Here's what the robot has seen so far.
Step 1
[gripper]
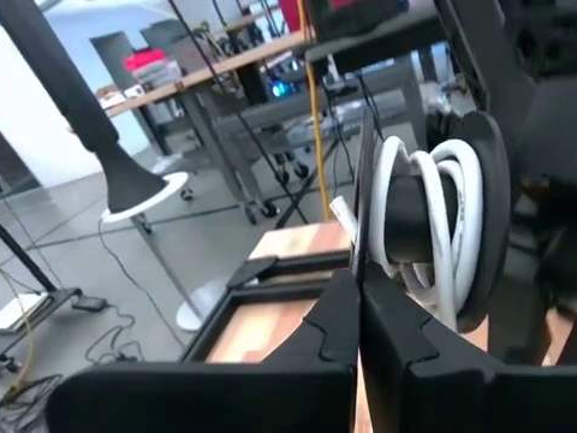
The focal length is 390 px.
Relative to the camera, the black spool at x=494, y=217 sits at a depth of 99 millimetres.
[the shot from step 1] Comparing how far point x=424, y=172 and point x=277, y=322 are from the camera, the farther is point x=277, y=322.
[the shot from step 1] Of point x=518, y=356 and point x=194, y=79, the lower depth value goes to point x=518, y=356.
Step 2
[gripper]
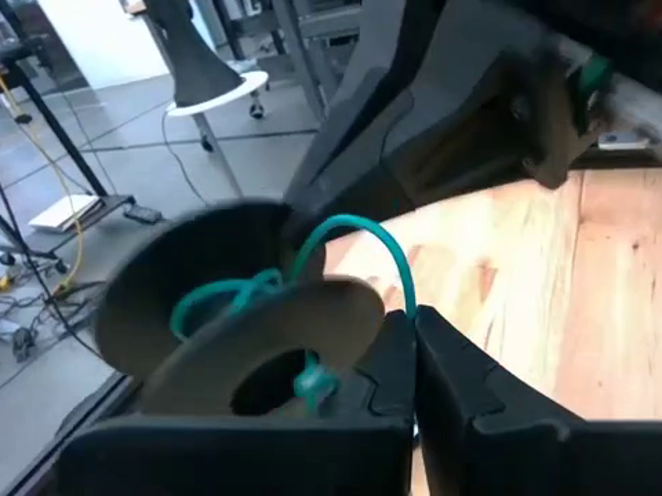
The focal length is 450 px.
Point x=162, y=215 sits 2604 millimetres from the camera.
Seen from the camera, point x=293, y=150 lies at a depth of 2805 millimetres.
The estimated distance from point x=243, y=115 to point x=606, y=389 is 3761 millimetres.
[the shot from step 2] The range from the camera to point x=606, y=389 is 226 millimetres.
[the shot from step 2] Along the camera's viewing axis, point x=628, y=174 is 370 millimetres out.
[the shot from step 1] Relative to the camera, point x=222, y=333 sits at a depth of 497 millimetres.
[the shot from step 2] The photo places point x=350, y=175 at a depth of 114 millimetres.
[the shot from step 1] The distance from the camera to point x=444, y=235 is 105 millimetres.
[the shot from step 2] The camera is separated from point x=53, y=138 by 2956 millimetres.
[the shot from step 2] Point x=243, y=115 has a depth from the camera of 3705 millimetres.
